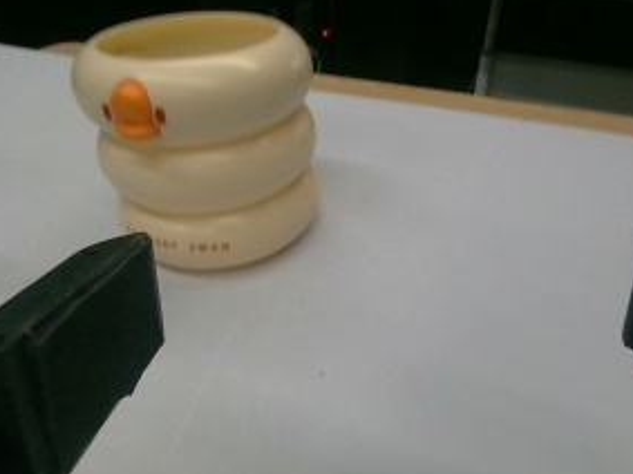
Say which is more distant from the camera: pixel (553, 112) or pixel (475, 43).
1) pixel (475, 43)
2) pixel (553, 112)
Answer:
1) pixel (475, 43)
I want to know how far pixel (323, 390) is from pixel (262, 291).
1) 6 cm
2) 10 cm
Answer:
1) 6 cm
Work out how far pixel (323, 390) is from the camera's viewpoint.
1) 11 cm
2) 18 cm
3) 7 cm
Answer:
2) 18 cm
What's farther from the viewpoint: pixel (627, 191) or pixel (262, 291)?
1) pixel (627, 191)
2) pixel (262, 291)
Answer:
1) pixel (627, 191)
Distance of pixel (435, 327) from the lens?
1) 36 cm
2) 20 cm
Answer:
2) 20 cm
Can you measure pixel (435, 327) to pixel (274, 302)?
1) 7 cm
2) 11 cm
Answer:
1) 7 cm
Could you work out the distance between pixel (553, 112) and pixel (627, 191)?
1) 4 cm
2) 37 cm
3) 18 cm
4) 9 cm
Answer:
3) 18 cm
